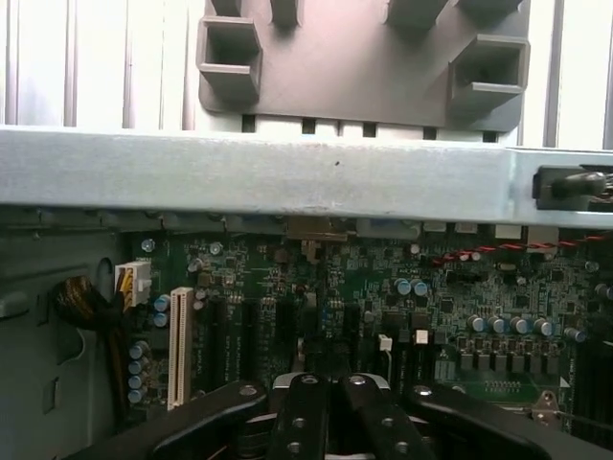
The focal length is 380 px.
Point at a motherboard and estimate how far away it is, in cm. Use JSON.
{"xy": [261, 307], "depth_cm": 23.1}
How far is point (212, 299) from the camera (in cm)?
22.5
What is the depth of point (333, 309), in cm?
23.0
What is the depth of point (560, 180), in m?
0.08
